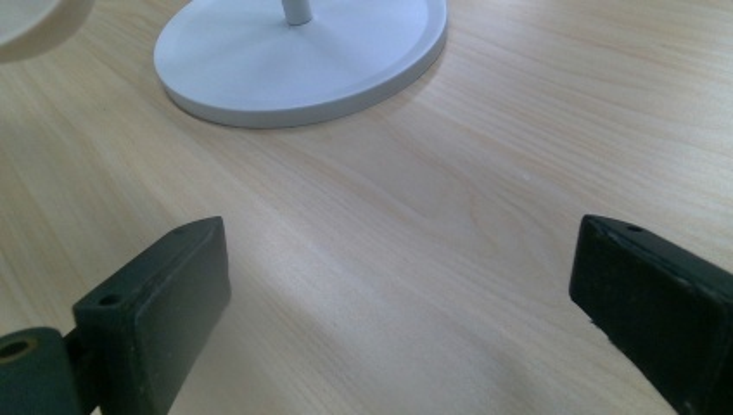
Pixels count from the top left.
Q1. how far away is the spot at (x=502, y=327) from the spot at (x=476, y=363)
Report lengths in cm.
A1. About 1.7 cm

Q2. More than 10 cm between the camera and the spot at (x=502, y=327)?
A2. Yes

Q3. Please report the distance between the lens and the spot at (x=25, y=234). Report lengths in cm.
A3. About 18.6 cm

